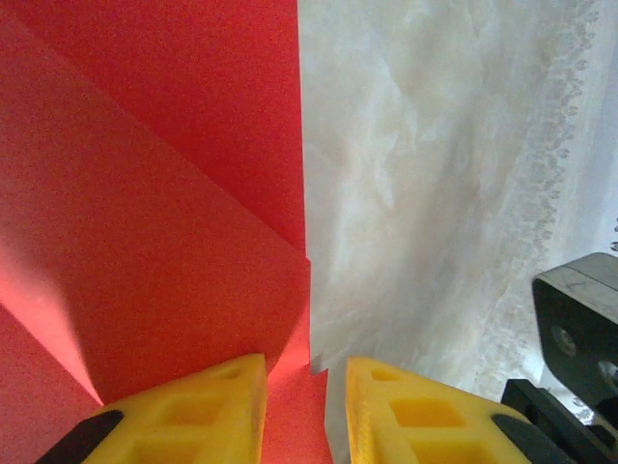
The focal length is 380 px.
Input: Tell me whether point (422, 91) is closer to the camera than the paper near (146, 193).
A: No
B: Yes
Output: A
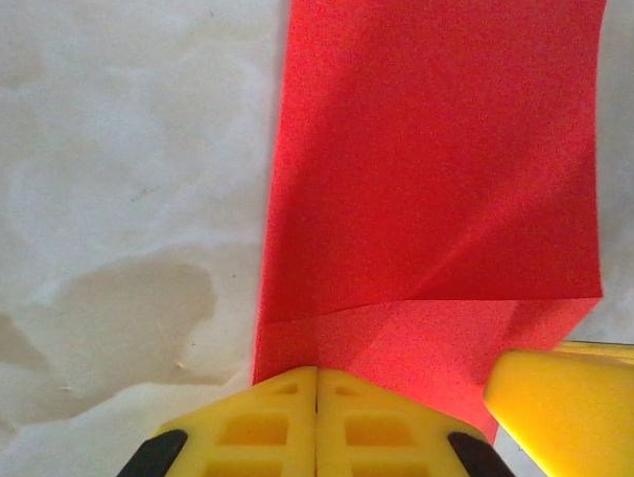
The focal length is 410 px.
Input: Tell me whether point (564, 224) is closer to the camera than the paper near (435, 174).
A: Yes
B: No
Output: B
